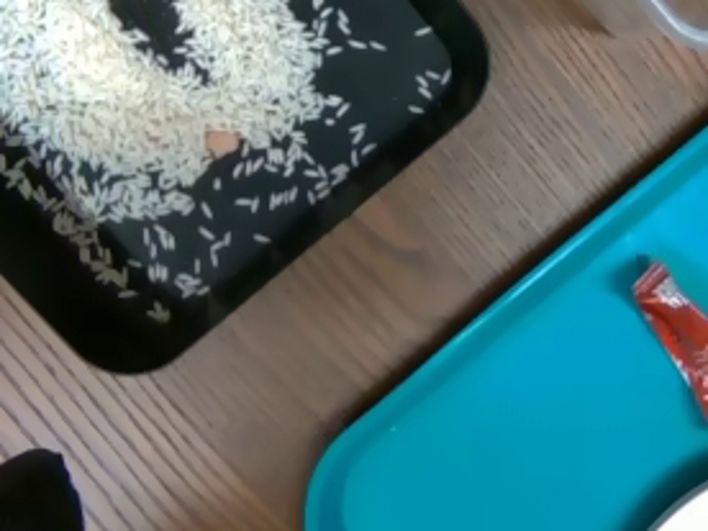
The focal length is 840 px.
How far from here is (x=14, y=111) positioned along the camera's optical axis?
0.340 meters

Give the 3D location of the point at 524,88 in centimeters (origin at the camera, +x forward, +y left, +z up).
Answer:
(33.3, -7.1, 7.3)

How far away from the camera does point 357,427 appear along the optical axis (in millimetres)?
347

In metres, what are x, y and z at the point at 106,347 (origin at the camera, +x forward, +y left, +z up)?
(0.344, 0.094, -0.031)

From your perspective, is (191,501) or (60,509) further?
(191,501)

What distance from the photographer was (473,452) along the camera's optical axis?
35.9 cm

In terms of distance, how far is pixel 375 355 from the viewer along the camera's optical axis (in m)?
0.356

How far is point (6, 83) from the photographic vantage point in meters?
0.338

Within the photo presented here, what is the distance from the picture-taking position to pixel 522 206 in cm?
34.2

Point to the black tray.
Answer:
(393, 62)

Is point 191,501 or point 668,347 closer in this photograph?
point 668,347

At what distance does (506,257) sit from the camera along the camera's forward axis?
34.6 centimetres

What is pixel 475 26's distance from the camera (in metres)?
0.317

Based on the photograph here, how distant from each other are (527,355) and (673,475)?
8.6cm

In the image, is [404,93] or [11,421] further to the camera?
[11,421]

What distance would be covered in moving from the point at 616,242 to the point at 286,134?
5.65 inches

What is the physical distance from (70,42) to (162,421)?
6.17 inches

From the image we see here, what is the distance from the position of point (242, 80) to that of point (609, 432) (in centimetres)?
21.2
